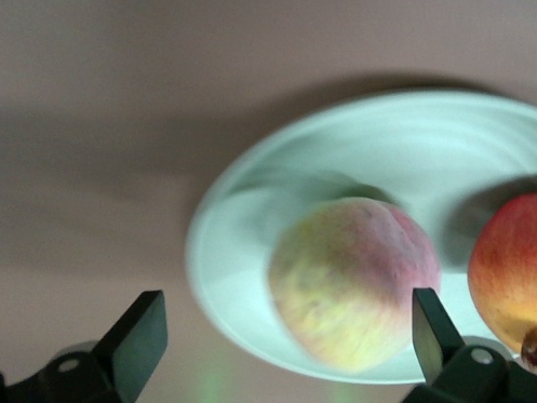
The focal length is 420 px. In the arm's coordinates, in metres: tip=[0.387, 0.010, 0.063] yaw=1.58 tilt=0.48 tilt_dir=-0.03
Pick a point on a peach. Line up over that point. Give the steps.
Peach: at (347, 268)
Where the gripper would land: (291, 271)
Offset right in the picture ≈ 0.023 m
Offset up in the picture ≈ 0.005 m
Picture right, in the arm's axes = (cos(yaw), sin(yaw)) = (cos(1.58), sin(1.58)) = (-0.009, 1.000)
Picture up, in the arm's axes = (-sin(yaw), cos(yaw)) = (-1.000, -0.009)
Move = offset right * picture right + offset up * picture up = 0.023 * (-0.009, 1.000) + 0.005 * (-1.000, -0.009) = (-0.005, 0.023) m
Goal = tip + move = (0.387, 0.010) + (-0.005, 0.023) = (0.382, 0.033) m
Distance to move = sqrt((-0.005)^2 + 0.023^2) = 0.024 m
Lined up to begin with (within 0.02 m)? 0.024 >= 0.02, so no
